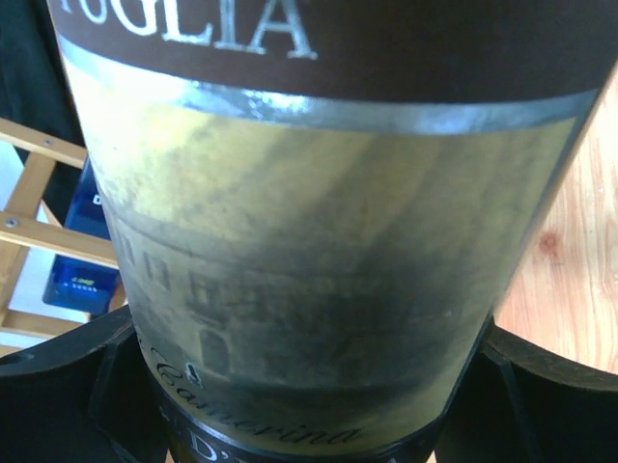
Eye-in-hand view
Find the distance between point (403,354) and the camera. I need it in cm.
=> 6.5 cm.
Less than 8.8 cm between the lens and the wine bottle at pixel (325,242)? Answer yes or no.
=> Yes.
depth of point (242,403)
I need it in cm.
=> 7.0 cm.
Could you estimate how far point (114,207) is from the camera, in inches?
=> 2.5 in.
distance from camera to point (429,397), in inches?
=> 3.0 in.
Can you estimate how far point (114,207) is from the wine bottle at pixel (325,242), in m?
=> 0.034 m.
